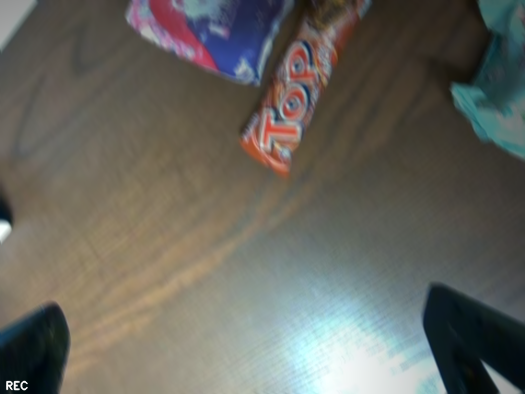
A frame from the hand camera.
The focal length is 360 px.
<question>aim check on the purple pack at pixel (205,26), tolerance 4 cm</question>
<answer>no</answer>
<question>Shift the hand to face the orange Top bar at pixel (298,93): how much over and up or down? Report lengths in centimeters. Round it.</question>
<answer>right 5 cm; up 3 cm</answer>
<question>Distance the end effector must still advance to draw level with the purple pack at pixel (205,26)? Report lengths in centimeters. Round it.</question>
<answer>23 cm</answer>
